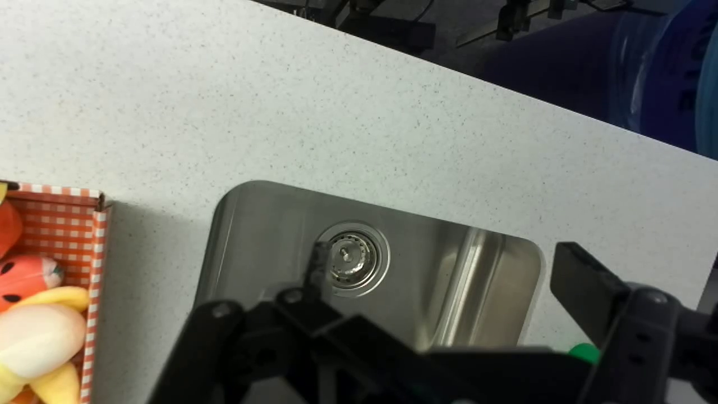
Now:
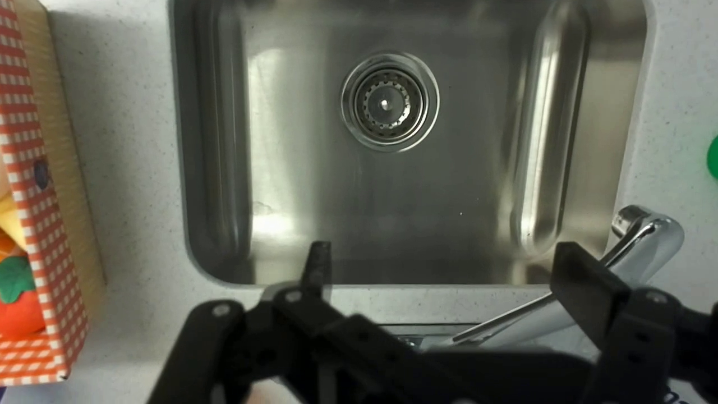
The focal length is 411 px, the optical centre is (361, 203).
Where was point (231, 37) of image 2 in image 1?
[235, 195]
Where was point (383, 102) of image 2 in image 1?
[345, 254]
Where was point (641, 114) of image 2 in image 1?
[530, 327]
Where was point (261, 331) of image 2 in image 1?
on the gripper
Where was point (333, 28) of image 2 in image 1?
[319, 197]
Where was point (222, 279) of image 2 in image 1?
out of view
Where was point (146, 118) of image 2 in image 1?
[171, 290]
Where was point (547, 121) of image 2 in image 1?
[465, 295]
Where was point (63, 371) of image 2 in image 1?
out of view
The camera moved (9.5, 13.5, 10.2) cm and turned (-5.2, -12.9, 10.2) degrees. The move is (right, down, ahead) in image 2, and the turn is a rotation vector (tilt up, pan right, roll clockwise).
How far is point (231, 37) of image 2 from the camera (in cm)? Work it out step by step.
In image 1: (235, 195)
Lens distortion: small
Corrected for the turn = (235, 195) rotated by (5.2, 12.9, -10.2) degrees = (328, 172)
Shift in y = 172 - 37 = 135 px
Pixels from centre = 172 - 203 = -31 px
Depth = (focal length * move down - pixels from centre * move ahead) / shift = (411 * 13.5 - (-31) * 10.2) / 135 = (5548.5 - (-316.2)) / 135 = 5864.7 / 135 = 43.4 cm
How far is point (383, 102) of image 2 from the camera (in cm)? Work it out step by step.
In image 1: (345, 254)
Lens distortion: small
Corrected for the turn = (345, 254) rotated by (5.2, 12.9, -10.2) degrees = (444, 211)
Shift in y = 211 - 102 = 109 px
Pixels from centre = 211 - 203 = 8 px
Depth = (focal length * move down - pixels from centre * move ahead) / shift = (411 * 13.5 - 8 * 10.2) / 109 = (5548.5 - 81.6) / 109 = 5466.9 / 109 = 50.2 cm
